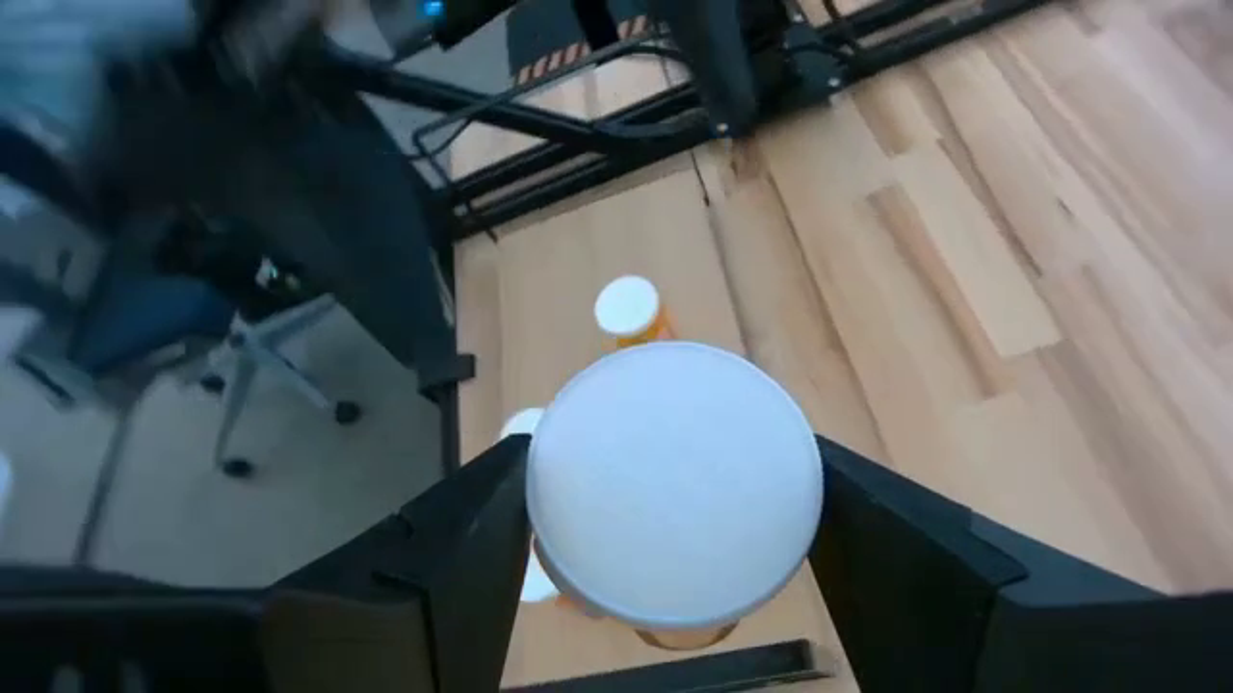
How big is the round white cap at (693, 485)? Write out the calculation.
Physical size ≈ 4.3 cm
Edges: (528, 485), (821, 485)
Size in the image = 821 - 528 = 293 px
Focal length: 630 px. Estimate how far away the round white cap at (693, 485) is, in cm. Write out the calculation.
Depth = focal length × physical size / size in the image = 630 × 4.3 / 293 = 9.2 cm
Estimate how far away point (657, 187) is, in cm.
55.8
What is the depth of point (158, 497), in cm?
184.5
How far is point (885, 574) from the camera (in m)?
0.08
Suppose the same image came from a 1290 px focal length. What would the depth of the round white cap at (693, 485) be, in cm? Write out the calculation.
Depth = focal length × physical size / size in the image = 1290 × 4.3 / 293 = 18.9 cm
